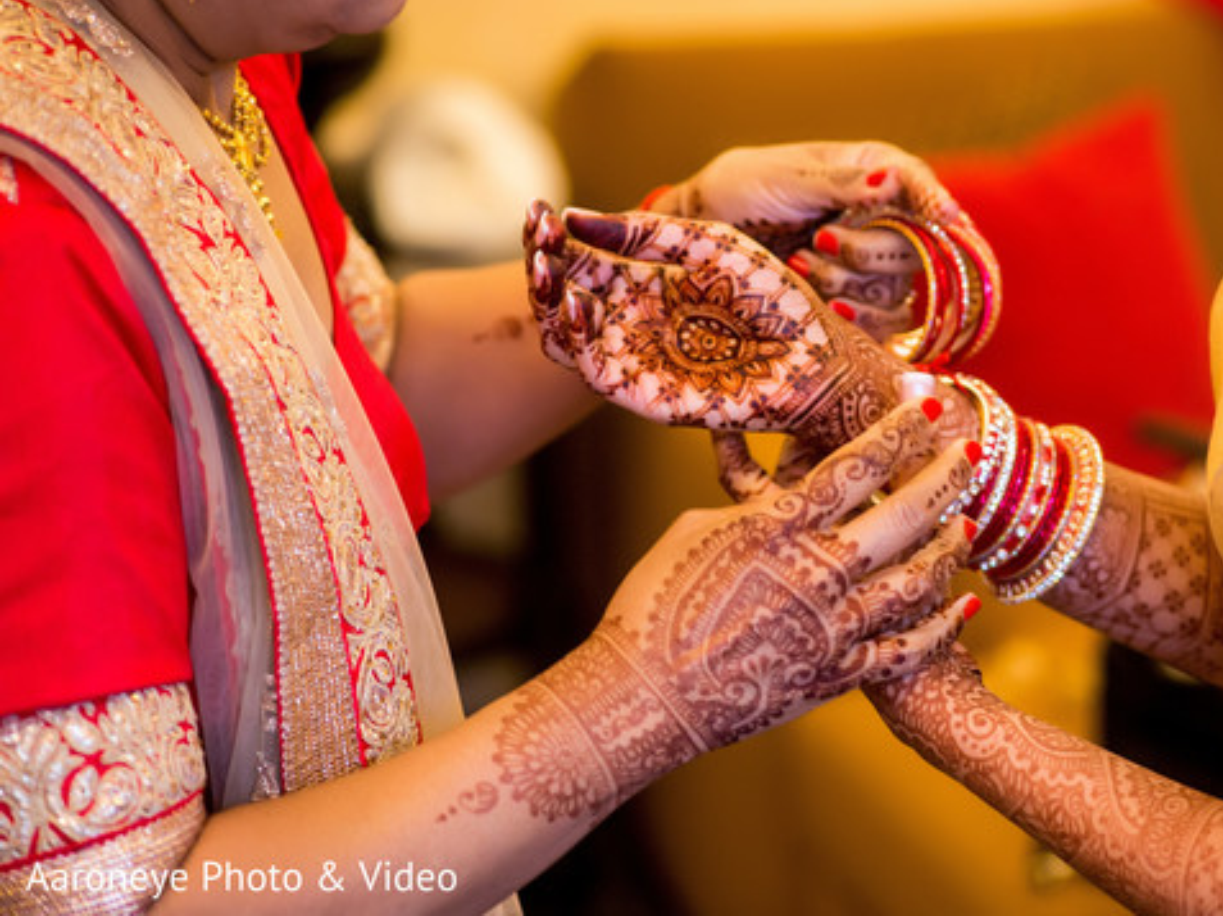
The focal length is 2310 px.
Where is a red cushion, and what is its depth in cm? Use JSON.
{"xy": [1096, 280], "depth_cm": 237.5}
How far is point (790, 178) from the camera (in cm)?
162.7
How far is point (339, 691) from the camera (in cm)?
134.4
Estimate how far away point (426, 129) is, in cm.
230.7
